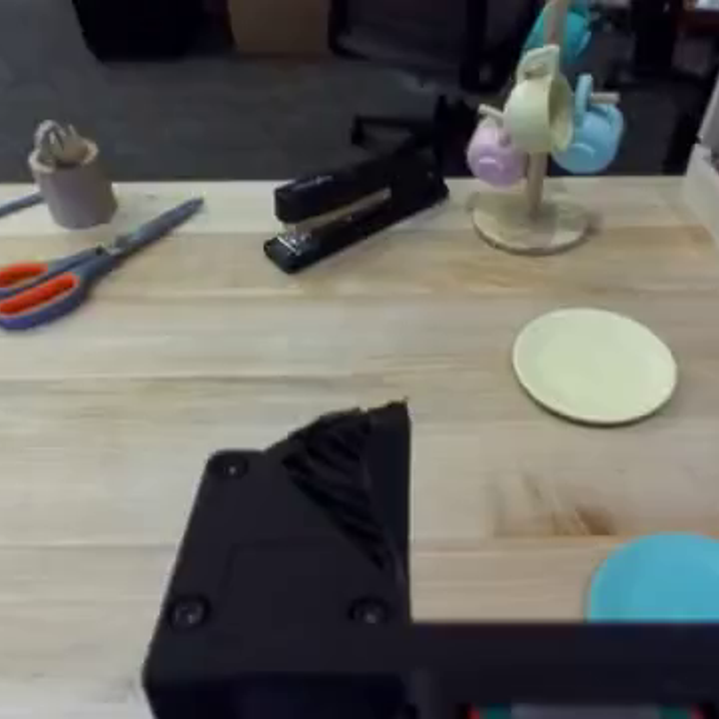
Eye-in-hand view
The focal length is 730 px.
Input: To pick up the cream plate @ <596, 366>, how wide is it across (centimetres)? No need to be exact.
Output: Around 11 cm, I'd say.
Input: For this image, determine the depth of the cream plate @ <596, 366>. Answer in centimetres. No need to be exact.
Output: The depth is 53 cm.
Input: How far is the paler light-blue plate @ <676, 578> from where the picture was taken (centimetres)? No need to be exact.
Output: The paler light-blue plate @ <676, 578> sits about 41 cm away.
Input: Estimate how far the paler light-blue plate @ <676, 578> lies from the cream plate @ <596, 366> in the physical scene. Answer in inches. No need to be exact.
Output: That's roughly 7 in.
